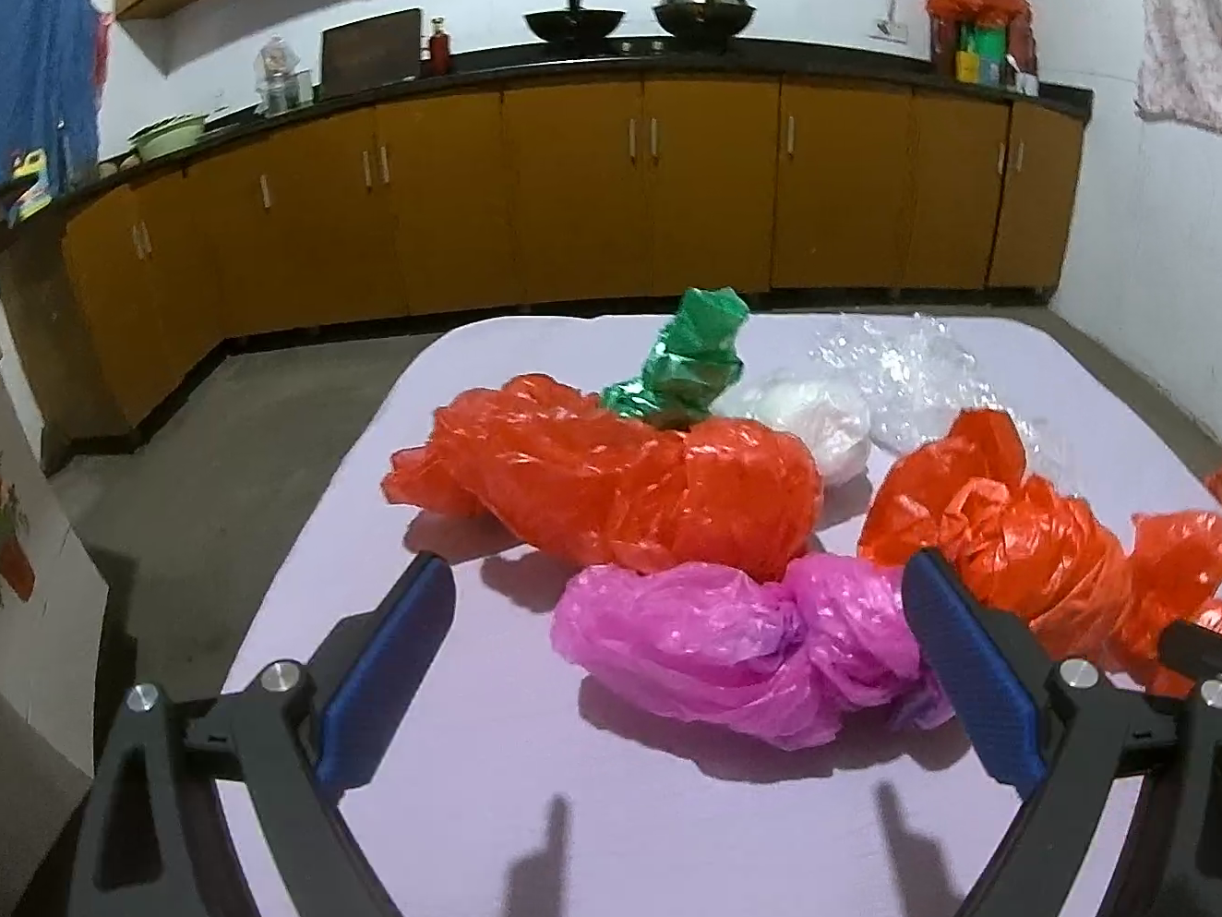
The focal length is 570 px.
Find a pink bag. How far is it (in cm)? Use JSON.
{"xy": [740, 651], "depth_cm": 14.4}
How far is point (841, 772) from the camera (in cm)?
15.4
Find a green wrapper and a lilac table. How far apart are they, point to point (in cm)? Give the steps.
Green wrapper: at (694, 355), depth ≈ 23.0 cm
Lilac table: at (666, 845), depth ≈ 13.5 cm
Gap across the image ≈ 15.4 cm
Depth gap = 23.0 - 13.5 = 9.5 cm
Straight-line distance = sqrt(gap across the image^2 + depth gap^2) = sqrt(15.4^2 + 9.5^2) = 18.1 cm
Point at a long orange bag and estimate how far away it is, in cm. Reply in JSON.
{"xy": [1036, 540], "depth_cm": 16.2}
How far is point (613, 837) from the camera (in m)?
0.14
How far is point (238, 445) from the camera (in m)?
1.15
